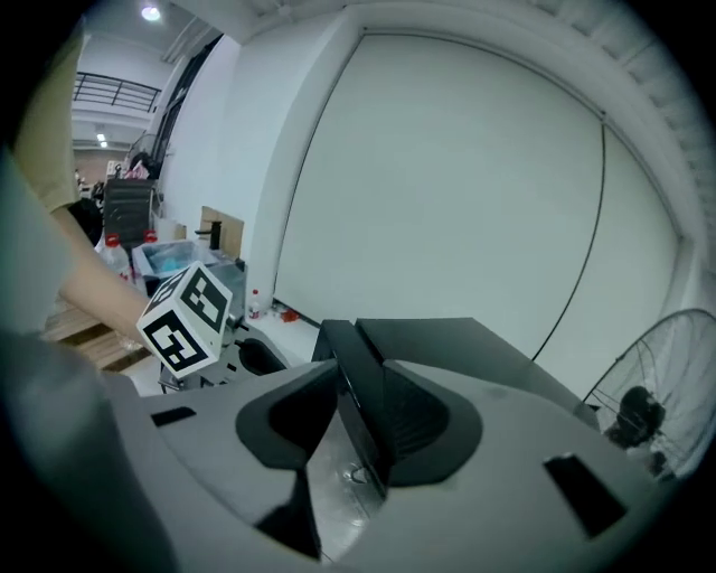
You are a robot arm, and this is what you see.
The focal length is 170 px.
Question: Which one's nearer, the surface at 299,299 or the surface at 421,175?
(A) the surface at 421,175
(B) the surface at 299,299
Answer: A

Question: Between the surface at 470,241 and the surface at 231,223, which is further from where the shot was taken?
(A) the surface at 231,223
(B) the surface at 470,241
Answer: A

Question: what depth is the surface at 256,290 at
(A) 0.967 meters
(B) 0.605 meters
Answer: A

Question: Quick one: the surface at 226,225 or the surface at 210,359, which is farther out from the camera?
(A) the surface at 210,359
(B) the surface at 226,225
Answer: B

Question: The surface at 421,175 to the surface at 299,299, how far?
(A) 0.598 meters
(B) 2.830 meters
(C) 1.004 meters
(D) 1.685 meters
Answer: C

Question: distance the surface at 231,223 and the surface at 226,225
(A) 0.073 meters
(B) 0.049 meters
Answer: B

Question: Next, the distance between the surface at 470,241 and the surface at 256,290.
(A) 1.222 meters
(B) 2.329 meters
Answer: A

